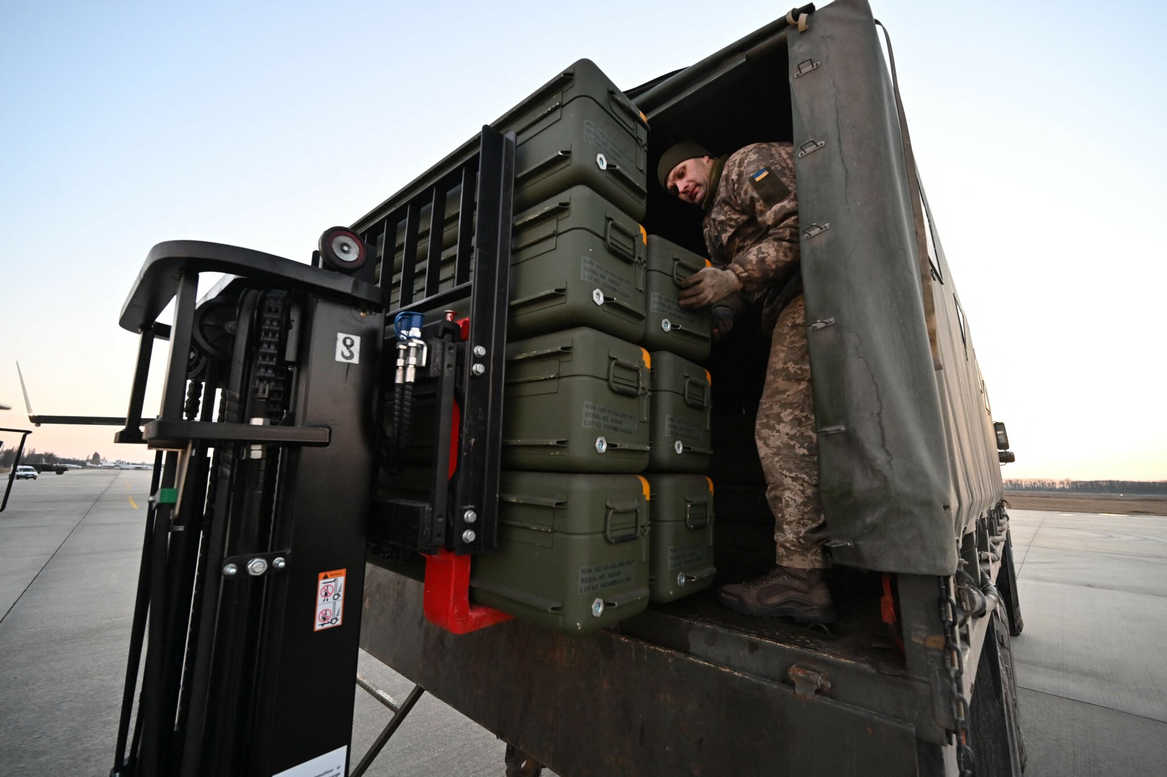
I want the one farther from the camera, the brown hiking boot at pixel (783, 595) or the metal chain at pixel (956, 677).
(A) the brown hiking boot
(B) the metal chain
(A) the brown hiking boot
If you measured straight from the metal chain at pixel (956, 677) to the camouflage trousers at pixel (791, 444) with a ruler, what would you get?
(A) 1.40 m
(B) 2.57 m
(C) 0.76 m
(C) 0.76 m
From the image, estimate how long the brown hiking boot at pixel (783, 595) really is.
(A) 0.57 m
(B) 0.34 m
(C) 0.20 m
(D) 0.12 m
(B) 0.34 m
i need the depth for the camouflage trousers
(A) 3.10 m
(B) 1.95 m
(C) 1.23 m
(B) 1.95 m
